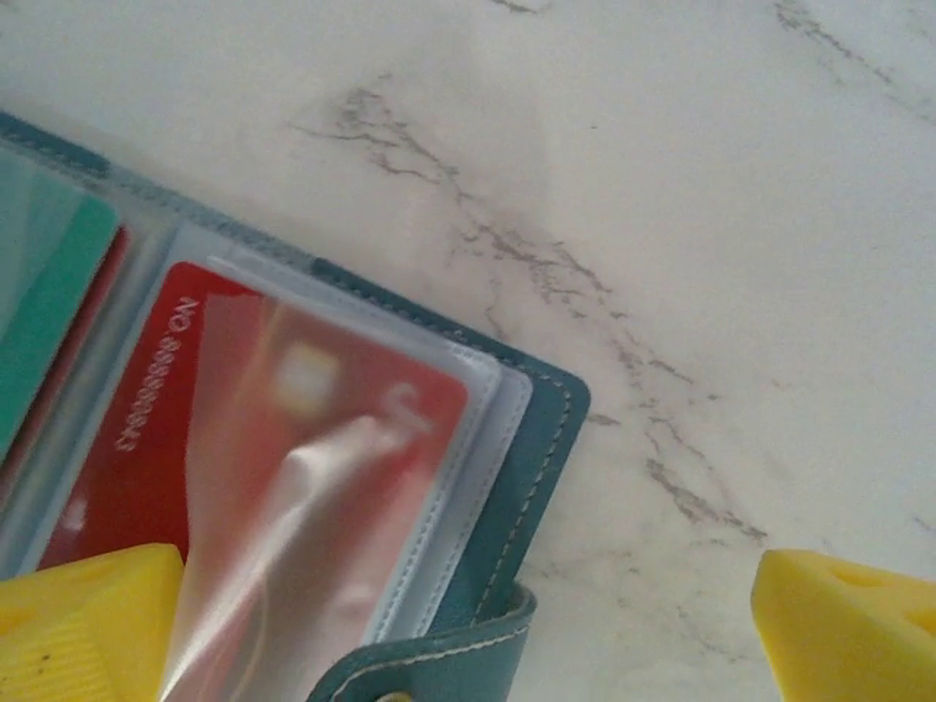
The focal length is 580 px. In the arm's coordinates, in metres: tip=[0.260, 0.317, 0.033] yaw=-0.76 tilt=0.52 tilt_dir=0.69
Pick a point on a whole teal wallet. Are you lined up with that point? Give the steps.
Whole teal wallet: pixel (465, 658)
Going straight down, the gripper lands at: (467, 558)
Error right in the picture ≈ -0.002 m
Error up in the picture ≈ -0.010 m
Picture right, in the arm's axes = (cos(yaw), sin(yaw)) = (cos(-0.76), sin(-0.76)) = (0.725, -0.689)
Picture up, in the arm's axes = (-sin(yaw), cos(yaw)) = (0.689, 0.725)
Move = error right * picture right + error up * picture up = -0.002 * (0.725, -0.689) + (-0.010) * (0.689, 0.725) = (-0.008, -0.006) m
New position = tip + move = (0.260, 0.317) + (-0.008, -0.006) = (0.252, 0.311) m
Length of the move = sqrt((-0.008)^2 + (-0.006)^2) = 0.010 m
Lined up (within 0.02 m)? 0.010 < 0.02, so yes
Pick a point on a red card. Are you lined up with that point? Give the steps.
Red card: pixel (287, 376)
Going straight down, the gripper lands at: (467, 558)
Error right in the picture ≈ -0.031 m
Error up in the picture ≈ 0.033 m
Picture right, in the arm's axes = (cos(yaw), sin(yaw)) = (cos(-0.76), sin(-0.76)) = (0.725, -0.689)
Picture up, in the arm's axes = (-sin(yaw), cos(yaw)) = (0.689, 0.725)
Move = error right * picture right + error up * picture up = -0.031 * (0.725, -0.689) + 0.033 * (0.689, 0.725) = (0.000, 0.045) m
New position = tip + move = (0.260, 0.317) + (0.000, 0.045) = (0.260, 0.362) m
Length of the move = sqrt(0.000^2 + 0.045^2) = 0.045 m
Lined up (within 0.02 m)? 0.045 >= 0.02, so no
